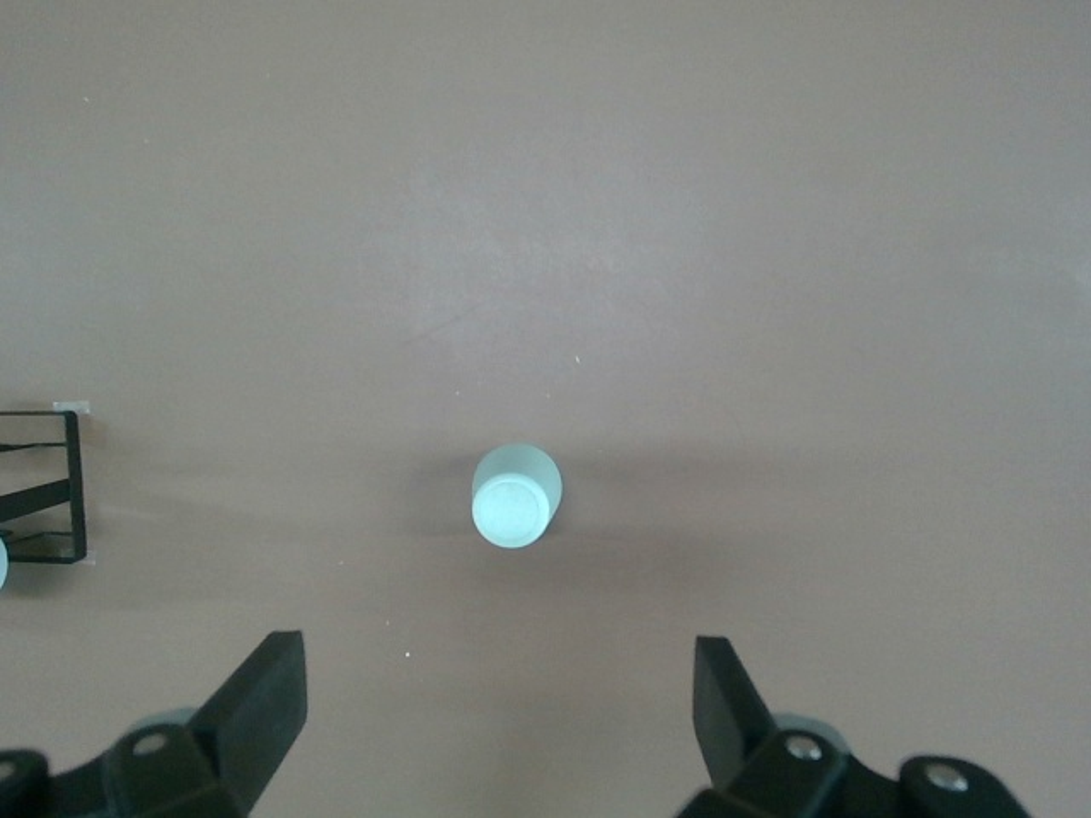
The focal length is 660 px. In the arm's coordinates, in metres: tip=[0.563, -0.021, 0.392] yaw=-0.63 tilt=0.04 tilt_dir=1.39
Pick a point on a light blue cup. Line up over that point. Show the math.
Light blue cup: pixel (517, 478)
Going straight down, the gripper lands at: (541, 444)
Gap right in the picture ≈ -0.016 m
Gap up in the picture ≈ -0.013 m
Picture right, in the arm's axes = (cos(yaw), sin(yaw)) = (cos(-0.63), sin(-0.63)) = (0.808, -0.589)
Picture up, in the arm's axes = (-sin(yaw), cos(yaw)) = (0.589, 0.808)
Move = gap right × picture right + gap up × picture up = -0.016 × (0.808, -0.589) + (-0.013) × (0.589, 0.808) = (-0.021, -0.001) m
Goal = tip + move = (0.563, -0.021) + (-0.021, -0.001) = (0.542, -0.022) m
Distance to move = √((-0.021)² + (-0.001)²) = 0.021 m
Lined up before moving (within 0.02 m)? 0.021 ≥ 0.02, so no
